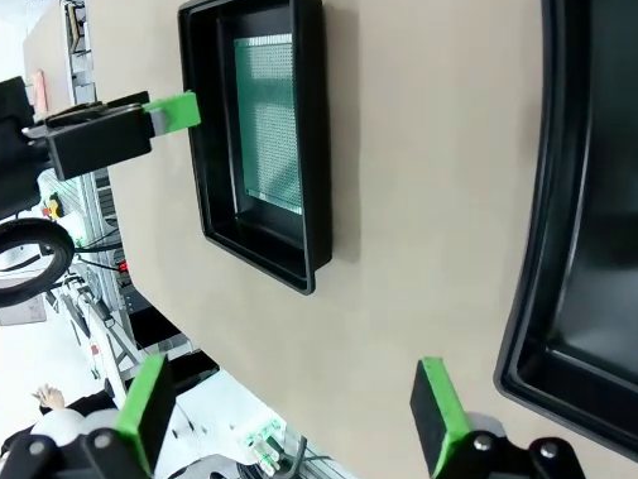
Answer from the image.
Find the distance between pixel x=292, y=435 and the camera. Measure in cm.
Roughly 67.3 cm from the viewpoint.
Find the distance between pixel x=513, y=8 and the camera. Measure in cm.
Roughly 16.1 cm from the viewpoint.
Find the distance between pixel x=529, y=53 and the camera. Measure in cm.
Roughly 16.4 cm from the viewpoint.
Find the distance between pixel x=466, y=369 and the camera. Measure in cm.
Roughly 23.8 cm from the viewpoint.
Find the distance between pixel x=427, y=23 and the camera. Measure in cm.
Roughly 19.5 cm from the viewpoint.
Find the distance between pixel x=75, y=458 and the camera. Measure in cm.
Roughly 8.4 cm from the viewpoint.
